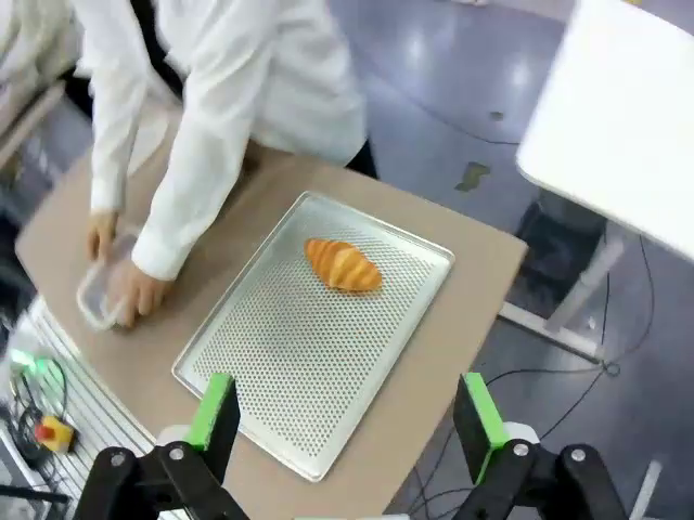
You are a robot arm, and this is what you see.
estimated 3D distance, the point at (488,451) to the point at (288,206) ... 26.3 inches
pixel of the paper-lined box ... Not in view
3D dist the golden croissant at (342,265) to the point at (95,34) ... 26.9 inches
